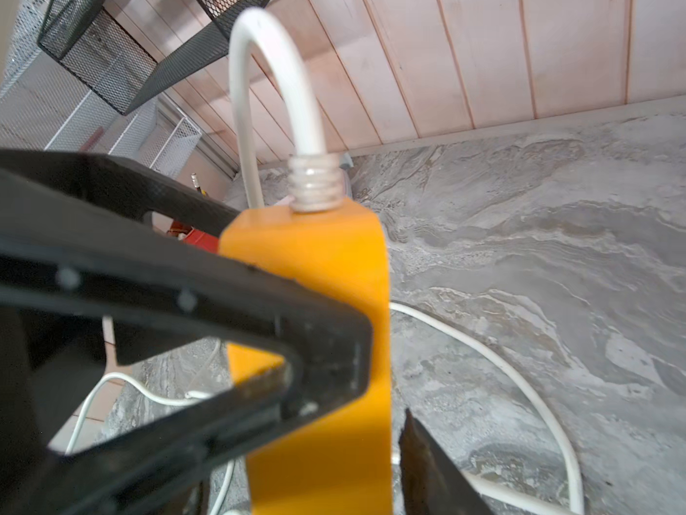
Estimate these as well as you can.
* **farther item, pixel (618, 422) vs pixel (495, 69):** Pixel (495, 69)
* **sensor-to-pixel (474, 75) distance:** 0.402 m
* **farther target (pixel (188, 193), pixel (601, 118)):** Pixel (601, 118)
* **3D dist pixel (601, 118) to pixel (188, 193):** 0.418 m
* **far object pixel (548, 387) vs pixel (379, 166):** Pixel (379, 166)
* **estimated 3D distance, pixel (379, 166) to pixel (474, 75):** 0.157 m
